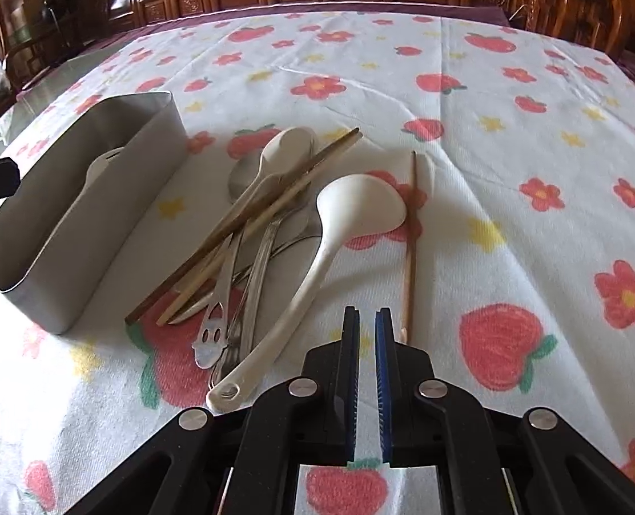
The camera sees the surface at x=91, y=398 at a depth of 17 cm.
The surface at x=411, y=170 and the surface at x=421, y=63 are 21 cm apart.
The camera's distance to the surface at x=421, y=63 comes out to 35 cm.
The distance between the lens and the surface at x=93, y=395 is 17 cm.
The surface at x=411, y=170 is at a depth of 24 cm.
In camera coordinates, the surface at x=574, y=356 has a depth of 14 cm.
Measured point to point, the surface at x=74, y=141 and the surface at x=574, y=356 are 43 cm apart.
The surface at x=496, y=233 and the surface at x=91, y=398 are 27 cm apart.
